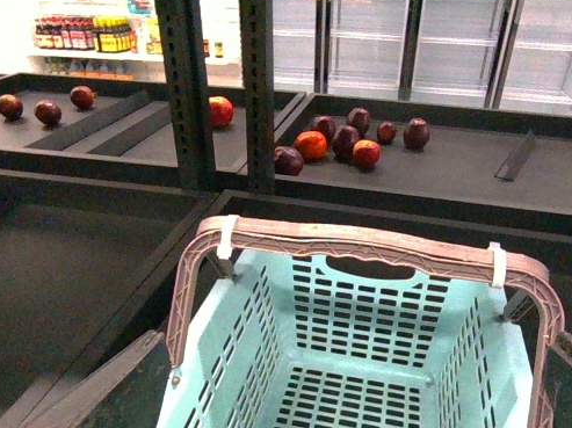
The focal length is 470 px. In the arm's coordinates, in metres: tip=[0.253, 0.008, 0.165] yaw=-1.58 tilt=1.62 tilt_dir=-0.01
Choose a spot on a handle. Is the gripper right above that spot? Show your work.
Handle: pixel (297, 239)
Going straight down, the gripper lands: below the picture
Offset right in the picture: about -0.014 m
Offset up in the picture: about 0.229 m
Picture right, in the arm's axes = (cos(yaw), sin(yaw)) = (cos(-1.58), sin(-1.58)) = (-0.009, -1.000)
Picture up, in the arm's axes = (-sin(yaw), cos(yaw)) = (1.000, -0.009)
Move = offset right * picture right + offset up * picture up = -0.014 * (-0.009, -1.000) + 0.229 * (1.000, -0.009) = (0.229, 0.012) m
Goal = tip + move = (0.253, 0.008) + (0.229, 0.012) = (0.482, 0.020) m
Distance to move = sqrt(0.229^2 + 0.012^2) = 0.229 m
Lined up (within 0.02 m)? 0.229 >= 0.02, so no
